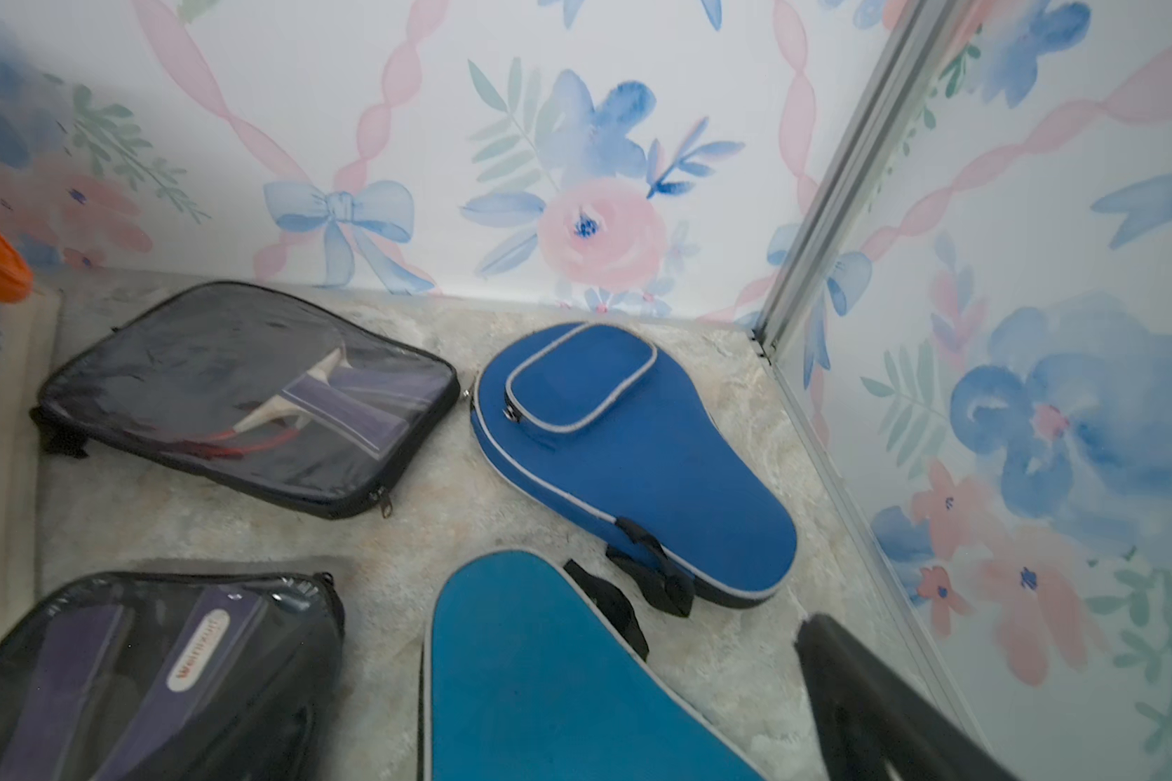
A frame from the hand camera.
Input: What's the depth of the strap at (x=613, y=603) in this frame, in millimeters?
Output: 335 millimeters
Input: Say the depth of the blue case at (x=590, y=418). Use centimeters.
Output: 41.4 centimeters
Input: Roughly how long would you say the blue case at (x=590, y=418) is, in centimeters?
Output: 30.6 centimeters
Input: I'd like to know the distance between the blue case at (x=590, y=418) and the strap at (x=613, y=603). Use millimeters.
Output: 140 millimeters
